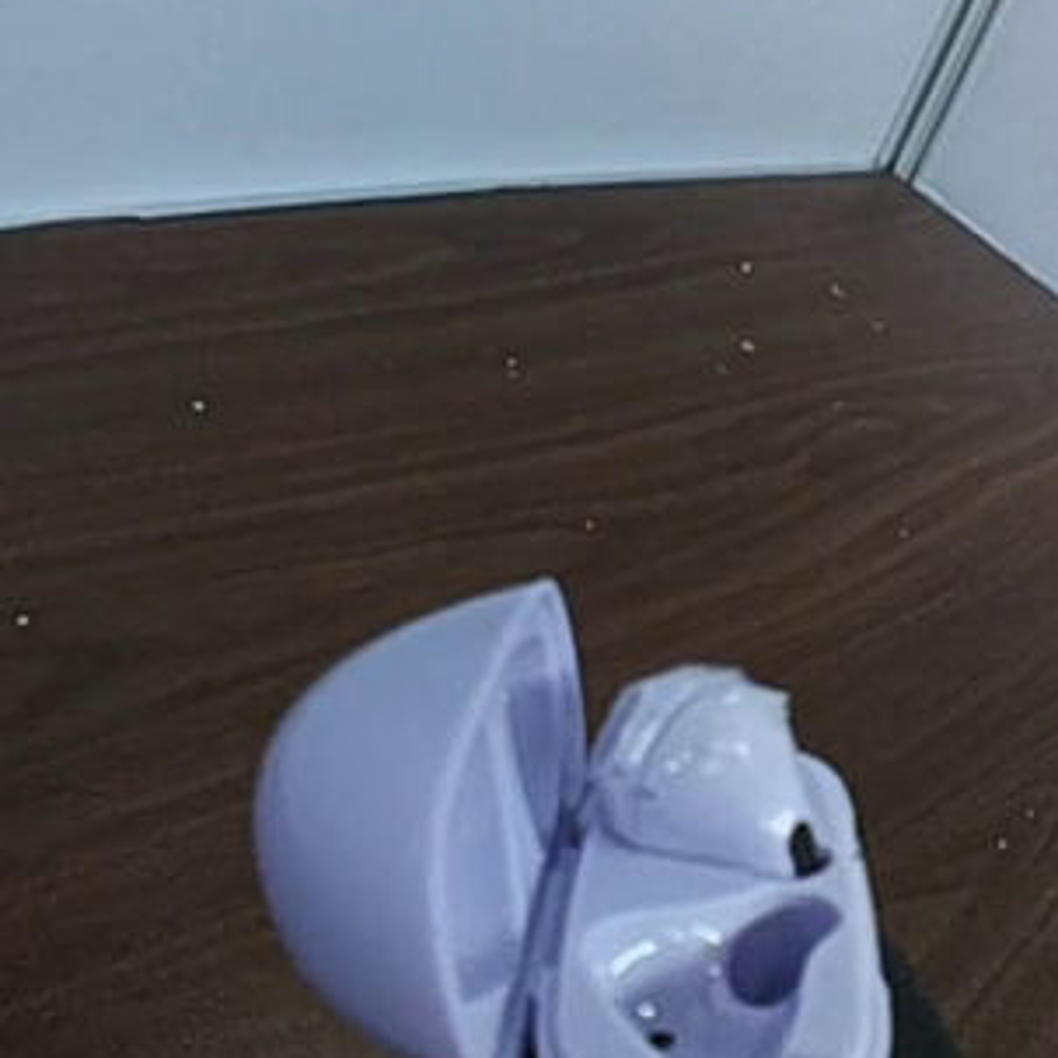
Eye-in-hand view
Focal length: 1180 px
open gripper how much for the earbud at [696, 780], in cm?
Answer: 1.4 centimeters
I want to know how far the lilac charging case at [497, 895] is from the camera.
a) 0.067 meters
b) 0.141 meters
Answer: a
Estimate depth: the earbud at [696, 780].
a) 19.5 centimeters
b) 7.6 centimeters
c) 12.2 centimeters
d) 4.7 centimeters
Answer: b
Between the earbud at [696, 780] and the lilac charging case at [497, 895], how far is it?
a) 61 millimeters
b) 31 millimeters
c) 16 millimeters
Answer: c
